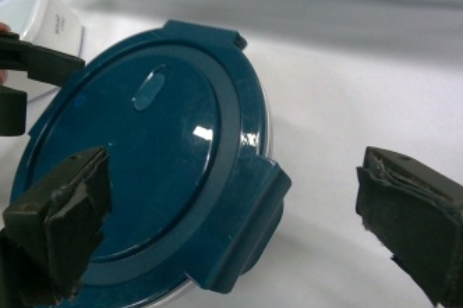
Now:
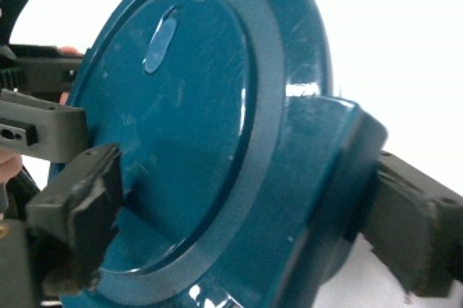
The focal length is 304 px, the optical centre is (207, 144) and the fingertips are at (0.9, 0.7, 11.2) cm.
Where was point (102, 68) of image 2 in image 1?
[89, 93]
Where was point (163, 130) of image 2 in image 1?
[146, 156]
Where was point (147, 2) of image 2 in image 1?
[137, 53]
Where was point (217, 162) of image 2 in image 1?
[186, 186]
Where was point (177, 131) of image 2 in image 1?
[157, 159]
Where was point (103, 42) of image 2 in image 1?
[93, 71]
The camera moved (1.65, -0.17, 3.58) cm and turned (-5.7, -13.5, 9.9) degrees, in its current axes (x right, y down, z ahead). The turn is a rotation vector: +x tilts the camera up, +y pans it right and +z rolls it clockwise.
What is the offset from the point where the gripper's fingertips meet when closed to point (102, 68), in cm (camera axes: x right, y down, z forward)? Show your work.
In image 1: (89, 93)
Lens distortion: small
With the camera's turn undone = (89, 93) rotated by (5.7, 13.5, -9.9) degrees = (155, 80)
Shift in x = 155 - 102 = 53 px
Pixels from centre = 155 - 207 = -52 px
Depth = (focal length * move right - pixels from centre * move ahead) / shift = (304 * 1.65 - (-52) * 3.58) / 53 = (501.6 - (-186.16)) / 53 = 687.76 / 53 = 13.0 cm
Right of the camera = (x - centre x) * depth / focal length = (102 - 207) * 13.0 / 304 = -4.5 cm
Down from the camera = (y - centre y) * depth / focal length = (68 - 144) * 13.0 / 304 = -3.2 cm
From the fingertips = (right, down, depth) - fingertips = (-4.5, -3.2, 13.0) - (0.9, 0.7, 11.2) = (-5.4, -3.9, 1.8) cm
Would the fingertips close on that exact spot? no
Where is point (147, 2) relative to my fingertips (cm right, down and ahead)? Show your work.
In image 1: (137, 53)
Lens distortion: small
With the camera's turn undone = (137, 53) rotated by (5.7, 13.5, -9.9) degrees = (191, 30)
Shift in x = 191 - 147 = 44 px
Pixels from centre = 191 - 207 = -16 px
Depth = (focal length * move right - pixels from centre * move ahead) / shift = (304 * 1.65 - (-16) * 3.58) / 44 = (501.6 - (-57.28)) / 44 = 558.88 / 44 = 12.7 cm
Right of the camera = (x - centre x) * depth / focal length = (147 - 207) * 12.7 / 304 = -2.5 cm
Down from the camera = (y - centre y) * depth / focal length = (2 - 144) * 12.7 / 304 = -5.9 cm
From the fingertips = (right, down, depth) - fingertips = (-2.5, -5.9, 12.7) - (0.9, 0.7, 11.2) = (-3.4, -6.6, 1.5) cm
Would the fingertips close on that exact spot? no
